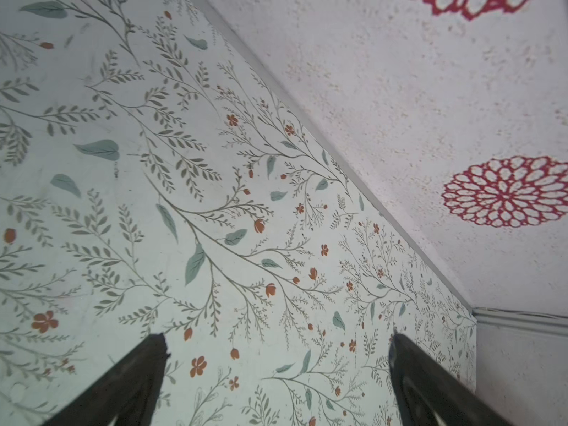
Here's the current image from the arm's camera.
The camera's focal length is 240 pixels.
The back wall at [435, 110] and point [469, 174] are 5.3 inches apart.
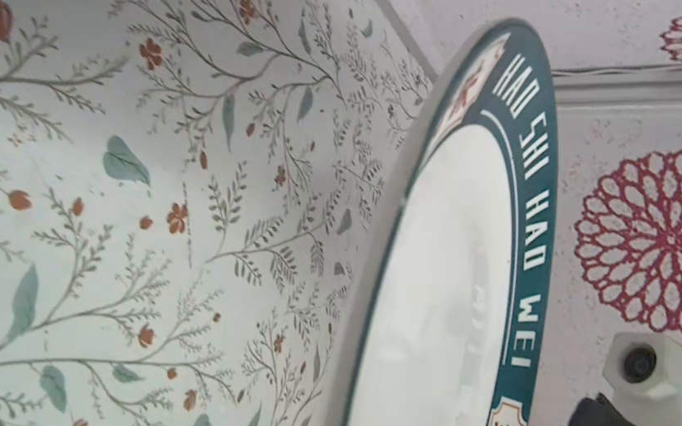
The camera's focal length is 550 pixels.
Point [196, 263] and point [233, 224] are 1.6 inches apart.
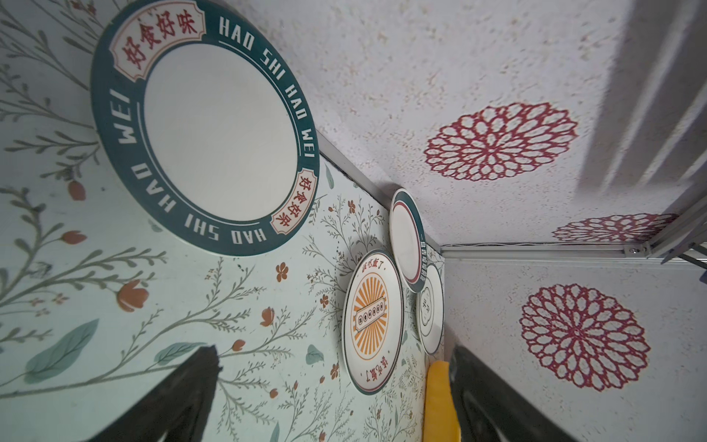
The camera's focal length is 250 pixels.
The lettered teal-rimmed plate at [222, 130] and point [599, 43] are 12.2 inches apart.
